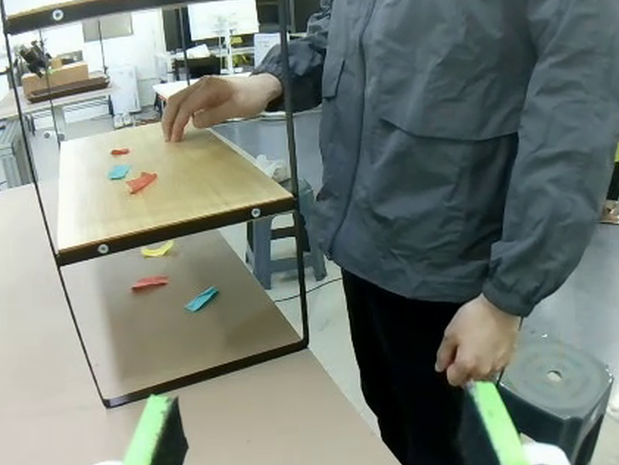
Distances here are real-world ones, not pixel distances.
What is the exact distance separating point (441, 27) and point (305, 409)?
1.287 ft

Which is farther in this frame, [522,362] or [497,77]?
[522,362]

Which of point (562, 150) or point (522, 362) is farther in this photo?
point (522, 362)

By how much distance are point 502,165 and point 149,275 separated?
0.46 meters

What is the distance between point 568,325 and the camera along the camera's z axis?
184.5 cm

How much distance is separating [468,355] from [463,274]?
140 millimetres

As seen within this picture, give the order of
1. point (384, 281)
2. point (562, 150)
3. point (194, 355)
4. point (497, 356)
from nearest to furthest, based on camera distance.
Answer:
point (562, 150)
point (497, 356)
point (194, 355)
point (384, 281)

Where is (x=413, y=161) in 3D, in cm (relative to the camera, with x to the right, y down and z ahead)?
(11.4, -7.8, 57.0)

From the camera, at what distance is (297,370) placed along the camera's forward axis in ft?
1.62

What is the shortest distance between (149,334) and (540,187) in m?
0.42

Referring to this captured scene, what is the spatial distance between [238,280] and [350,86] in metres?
0.28

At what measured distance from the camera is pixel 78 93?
7.138 ft

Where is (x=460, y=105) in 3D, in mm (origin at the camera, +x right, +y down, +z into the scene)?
(156, -131, 519)

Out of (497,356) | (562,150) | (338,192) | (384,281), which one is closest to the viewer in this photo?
(562,150)

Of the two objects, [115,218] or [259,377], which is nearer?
[115,218]

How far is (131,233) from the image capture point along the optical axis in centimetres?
40.2

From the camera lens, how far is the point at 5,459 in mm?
379

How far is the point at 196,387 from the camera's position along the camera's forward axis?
0.47m

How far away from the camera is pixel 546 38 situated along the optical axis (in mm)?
432

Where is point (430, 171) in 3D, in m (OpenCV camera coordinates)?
(0.131, -0.067, 0.562)

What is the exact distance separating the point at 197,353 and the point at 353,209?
0.889ft

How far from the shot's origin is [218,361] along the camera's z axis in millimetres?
505

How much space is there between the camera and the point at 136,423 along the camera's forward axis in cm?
42.6
